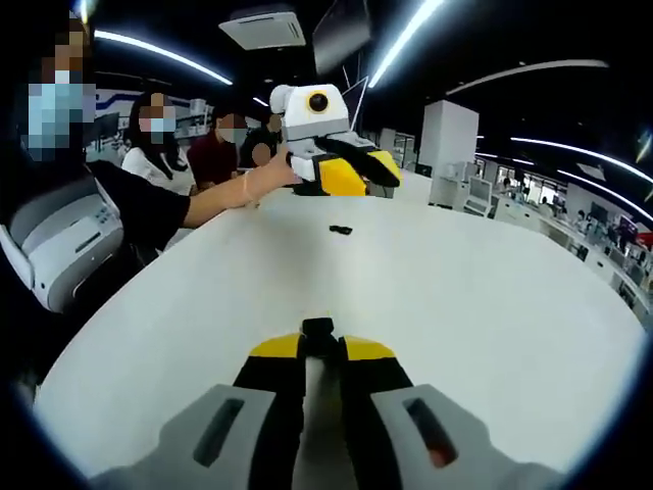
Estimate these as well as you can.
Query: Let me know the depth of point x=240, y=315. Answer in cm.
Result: 13.9cm, roughly.
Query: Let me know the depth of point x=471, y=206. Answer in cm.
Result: 269.5cm, roughly.
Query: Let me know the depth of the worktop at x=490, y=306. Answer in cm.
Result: 16.0cm, roughly.
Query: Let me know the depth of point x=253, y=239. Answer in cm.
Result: 25.7cm, roughly.
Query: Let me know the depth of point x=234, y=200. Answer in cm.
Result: 36.2cm, roughly.
